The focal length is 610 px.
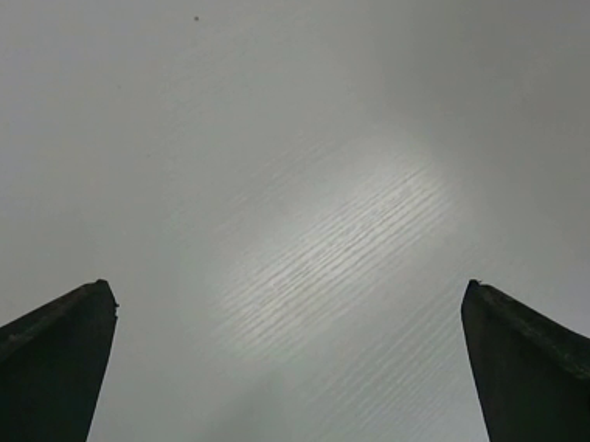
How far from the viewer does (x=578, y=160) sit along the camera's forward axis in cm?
43.2

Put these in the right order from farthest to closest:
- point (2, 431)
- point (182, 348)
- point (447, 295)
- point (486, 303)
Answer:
point (447, 295) → point (182, 348) → point (486, 303) → point (2, 431)

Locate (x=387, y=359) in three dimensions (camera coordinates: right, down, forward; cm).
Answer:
(5.7, 8.6, 37.5)

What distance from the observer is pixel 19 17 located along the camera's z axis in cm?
38.7

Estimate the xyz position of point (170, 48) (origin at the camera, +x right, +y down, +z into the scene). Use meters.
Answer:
(-0.081, -0.112, 0.399)

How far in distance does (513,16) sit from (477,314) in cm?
38.0

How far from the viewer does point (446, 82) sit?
16.85 inches

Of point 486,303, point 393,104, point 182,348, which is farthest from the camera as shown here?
point 393,104

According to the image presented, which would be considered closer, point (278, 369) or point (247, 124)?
point (278, 369)

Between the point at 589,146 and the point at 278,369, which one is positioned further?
the point at 589,146

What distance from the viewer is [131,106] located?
1.266 feet

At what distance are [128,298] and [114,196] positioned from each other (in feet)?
0.206

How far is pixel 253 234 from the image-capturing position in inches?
14.95

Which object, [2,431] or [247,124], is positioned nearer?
[2,431]

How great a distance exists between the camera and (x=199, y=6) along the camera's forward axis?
41.0 centimetres

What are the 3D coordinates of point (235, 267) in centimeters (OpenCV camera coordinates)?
(-3.6, 2.8, 37.3)

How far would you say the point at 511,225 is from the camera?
16.17 inches

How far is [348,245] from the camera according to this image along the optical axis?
0.388m

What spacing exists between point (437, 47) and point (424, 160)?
88 millimetres

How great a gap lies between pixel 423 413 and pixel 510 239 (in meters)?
0.131

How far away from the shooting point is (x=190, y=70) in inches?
15.66

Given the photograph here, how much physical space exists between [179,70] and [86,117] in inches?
2.59

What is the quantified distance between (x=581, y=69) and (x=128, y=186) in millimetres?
340
